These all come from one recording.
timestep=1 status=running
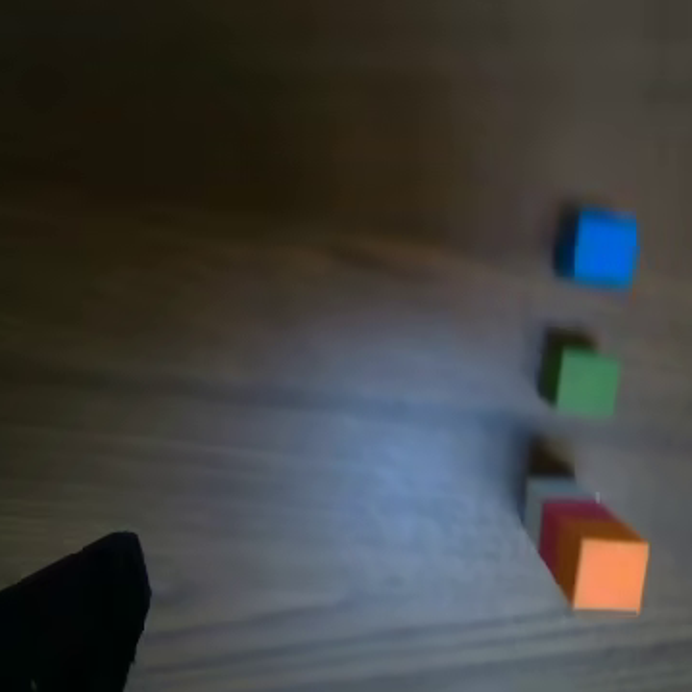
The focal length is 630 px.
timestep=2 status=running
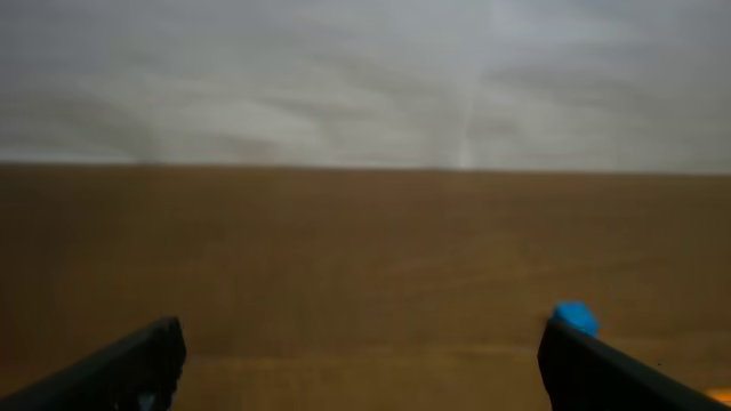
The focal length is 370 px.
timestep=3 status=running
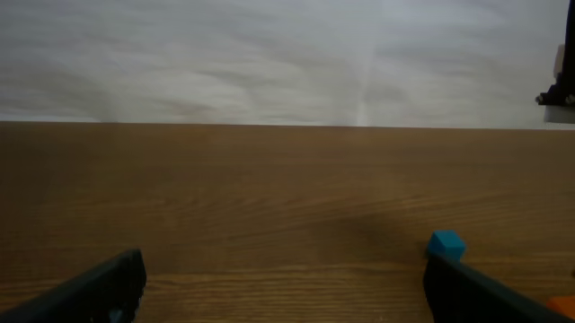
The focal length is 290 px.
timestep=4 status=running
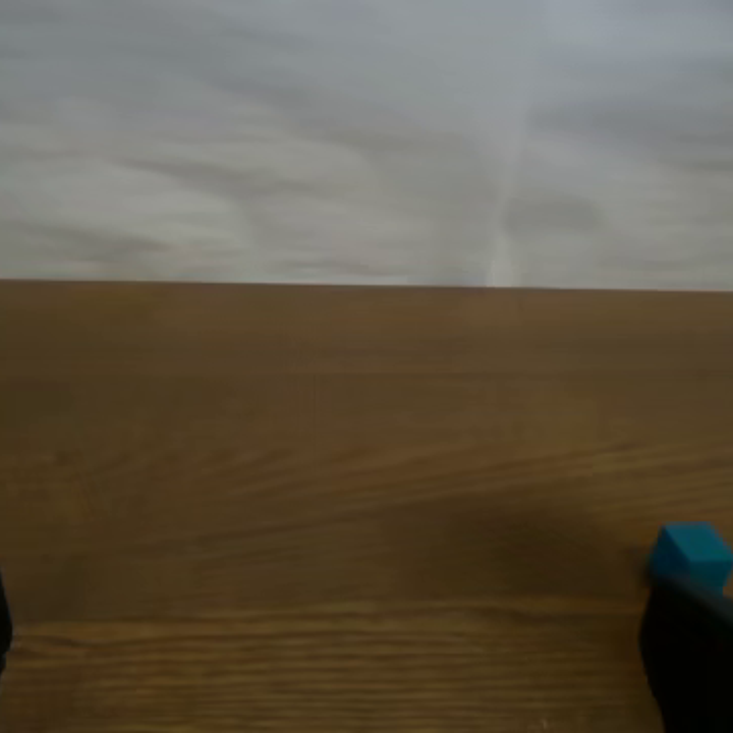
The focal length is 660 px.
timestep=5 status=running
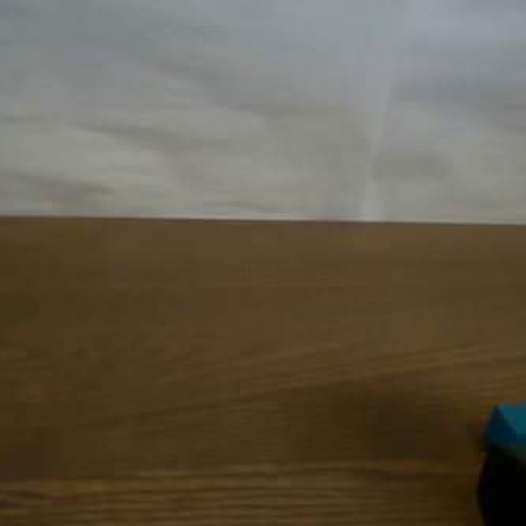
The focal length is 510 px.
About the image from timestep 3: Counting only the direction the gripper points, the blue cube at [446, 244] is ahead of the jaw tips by 18.6cm.
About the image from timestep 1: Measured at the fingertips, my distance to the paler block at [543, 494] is 18.3cm.
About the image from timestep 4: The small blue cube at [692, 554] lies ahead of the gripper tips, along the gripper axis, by 18.6cm.
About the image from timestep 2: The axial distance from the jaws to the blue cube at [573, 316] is 18.9cm.
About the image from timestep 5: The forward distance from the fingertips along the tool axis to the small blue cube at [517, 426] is 18.8cm.
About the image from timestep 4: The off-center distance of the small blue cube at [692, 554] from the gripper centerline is 17.2cm to the right.
